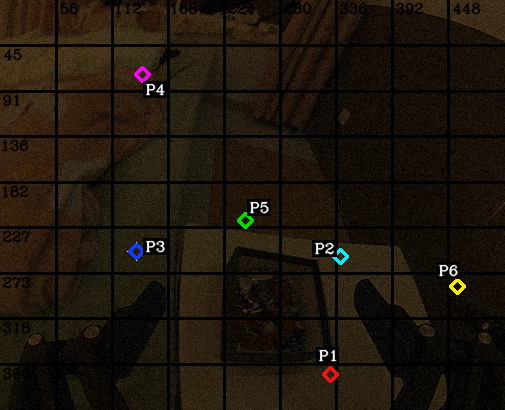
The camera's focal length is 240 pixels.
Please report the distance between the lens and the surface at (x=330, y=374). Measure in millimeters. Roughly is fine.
231 millimetres
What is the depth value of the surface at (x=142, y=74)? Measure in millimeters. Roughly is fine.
473 millimetres
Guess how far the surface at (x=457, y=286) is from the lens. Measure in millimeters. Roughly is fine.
519 millimetres
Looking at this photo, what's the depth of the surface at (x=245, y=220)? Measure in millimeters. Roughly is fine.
988 millimetres
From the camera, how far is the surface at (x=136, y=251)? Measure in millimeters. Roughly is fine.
271 millimetres
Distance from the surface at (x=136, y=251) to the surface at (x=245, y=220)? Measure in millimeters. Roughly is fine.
727 millimetres
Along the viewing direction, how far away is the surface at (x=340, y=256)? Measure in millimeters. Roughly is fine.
380 millimetres
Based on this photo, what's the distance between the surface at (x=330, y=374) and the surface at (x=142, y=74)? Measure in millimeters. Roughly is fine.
698 millimetres
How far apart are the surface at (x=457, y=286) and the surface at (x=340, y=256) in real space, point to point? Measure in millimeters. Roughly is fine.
562 millimetres
